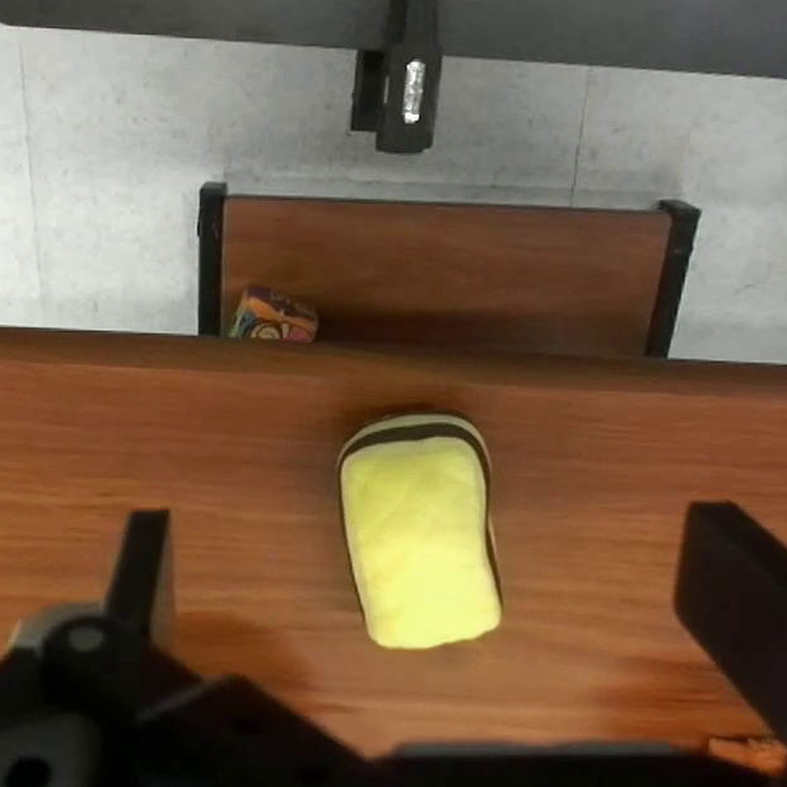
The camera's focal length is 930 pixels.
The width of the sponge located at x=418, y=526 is 4.9 cm.
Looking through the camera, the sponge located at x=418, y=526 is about 31.4 cm away.
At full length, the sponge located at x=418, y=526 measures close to 8.3 cm.
